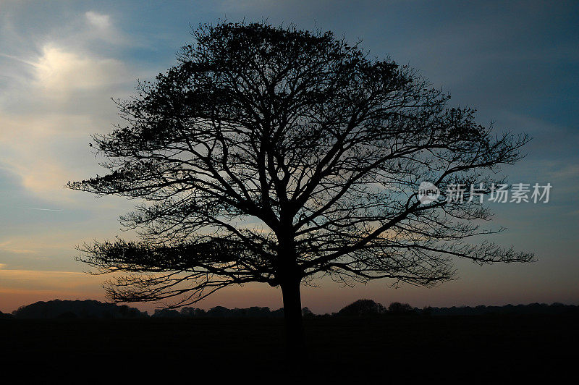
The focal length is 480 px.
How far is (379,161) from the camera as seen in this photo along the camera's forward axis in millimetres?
14109

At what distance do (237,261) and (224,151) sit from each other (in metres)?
3.14

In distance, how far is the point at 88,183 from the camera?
13867 millimetres

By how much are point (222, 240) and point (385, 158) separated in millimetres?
5276

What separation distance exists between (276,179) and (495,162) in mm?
6343

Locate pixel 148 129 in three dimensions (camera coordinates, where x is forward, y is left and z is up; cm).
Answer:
(1335, 392, 174)

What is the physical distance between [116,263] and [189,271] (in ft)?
6.98

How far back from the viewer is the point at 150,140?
44.3ft

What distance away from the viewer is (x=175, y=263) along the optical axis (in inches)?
530

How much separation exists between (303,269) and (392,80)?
611 centimetres

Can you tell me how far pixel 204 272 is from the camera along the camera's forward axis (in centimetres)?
1362

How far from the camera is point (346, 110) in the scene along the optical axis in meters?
13.7

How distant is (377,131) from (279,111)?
2911 mm

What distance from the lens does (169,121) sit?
43.5 feet

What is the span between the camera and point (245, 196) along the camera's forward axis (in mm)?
13891

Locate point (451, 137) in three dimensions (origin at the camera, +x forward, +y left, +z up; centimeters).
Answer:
(1384, -467, 157)

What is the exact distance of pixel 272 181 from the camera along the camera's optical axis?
1388 cm

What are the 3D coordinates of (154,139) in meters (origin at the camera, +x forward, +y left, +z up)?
(13.46, 3.77, 1.49)
